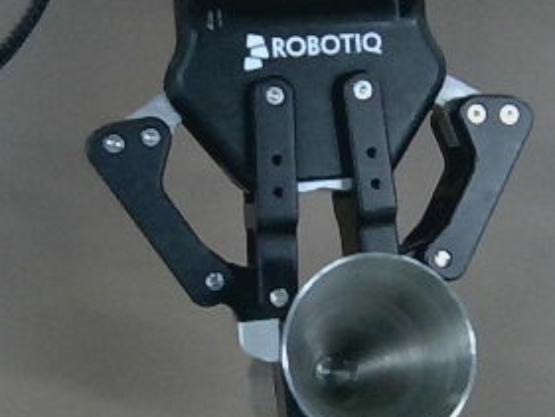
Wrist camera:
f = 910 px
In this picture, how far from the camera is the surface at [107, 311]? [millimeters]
430 mm

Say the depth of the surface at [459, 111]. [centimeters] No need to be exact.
28 cm

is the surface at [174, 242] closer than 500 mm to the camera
yes

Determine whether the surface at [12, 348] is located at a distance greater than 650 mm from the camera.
no

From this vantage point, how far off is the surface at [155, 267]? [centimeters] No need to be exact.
45 cm

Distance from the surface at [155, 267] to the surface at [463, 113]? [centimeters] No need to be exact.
21 cm

